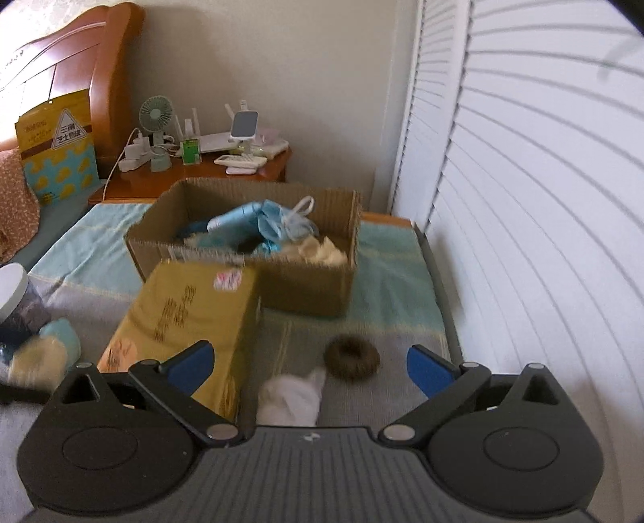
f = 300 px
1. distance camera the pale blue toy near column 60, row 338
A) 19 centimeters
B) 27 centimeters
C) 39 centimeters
A) 19 centimeters
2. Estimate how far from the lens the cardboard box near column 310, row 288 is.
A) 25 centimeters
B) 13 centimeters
A) 25 centimeters
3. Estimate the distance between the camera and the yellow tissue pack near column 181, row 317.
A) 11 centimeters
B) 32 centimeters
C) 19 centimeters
C) 19 centimeters
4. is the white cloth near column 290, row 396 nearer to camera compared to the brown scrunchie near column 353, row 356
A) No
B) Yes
B) Yes
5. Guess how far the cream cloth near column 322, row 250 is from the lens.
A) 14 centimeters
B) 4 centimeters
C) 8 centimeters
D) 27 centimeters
D) 27 centimeters
